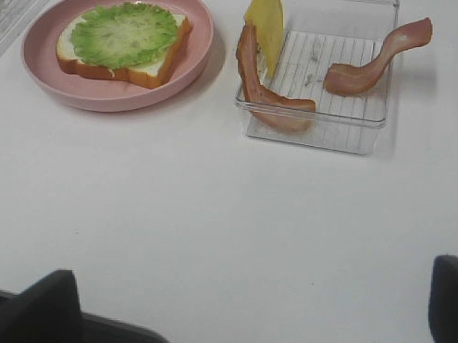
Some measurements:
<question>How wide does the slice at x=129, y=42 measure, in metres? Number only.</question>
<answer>0.128</answer>
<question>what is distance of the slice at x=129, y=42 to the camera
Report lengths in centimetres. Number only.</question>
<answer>47.8</answer>
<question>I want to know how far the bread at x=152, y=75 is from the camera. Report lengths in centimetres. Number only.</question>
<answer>46.1</answer>
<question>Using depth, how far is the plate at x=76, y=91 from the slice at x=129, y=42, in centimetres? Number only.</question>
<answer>7.5</answer>
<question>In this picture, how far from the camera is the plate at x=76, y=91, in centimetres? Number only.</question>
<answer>47.7</answer>
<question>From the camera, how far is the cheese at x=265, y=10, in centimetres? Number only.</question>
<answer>45.1</answer>
